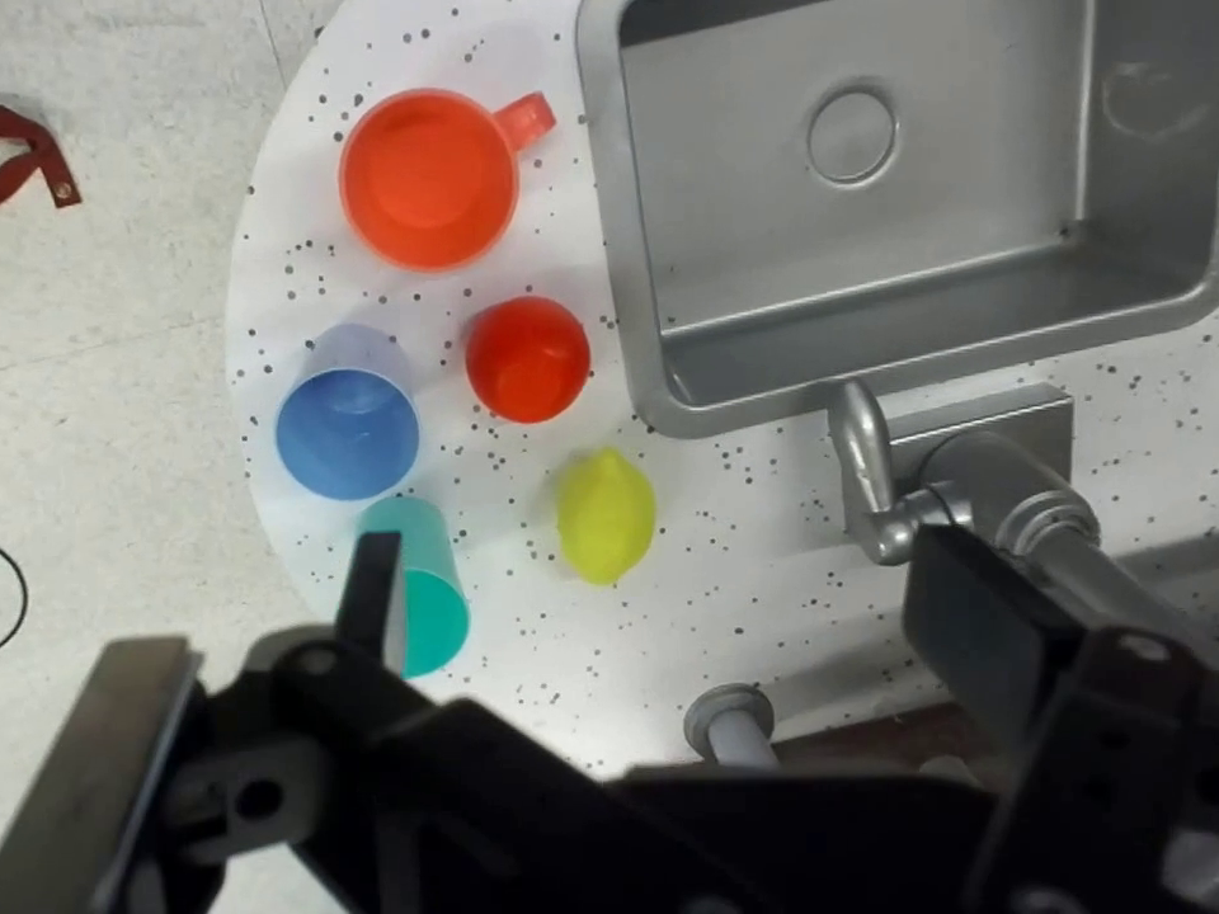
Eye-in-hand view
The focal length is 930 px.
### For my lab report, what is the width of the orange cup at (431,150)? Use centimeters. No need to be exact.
I'd estimate 6 centimeters.

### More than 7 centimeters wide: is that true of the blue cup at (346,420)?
No

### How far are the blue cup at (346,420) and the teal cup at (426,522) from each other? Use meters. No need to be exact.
Looks like 0.08 meters.

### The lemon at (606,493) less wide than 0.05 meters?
Yes

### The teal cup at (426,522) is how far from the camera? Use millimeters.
Depth: 366 millimeters.

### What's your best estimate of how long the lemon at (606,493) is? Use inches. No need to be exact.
Roughly 2 inches.

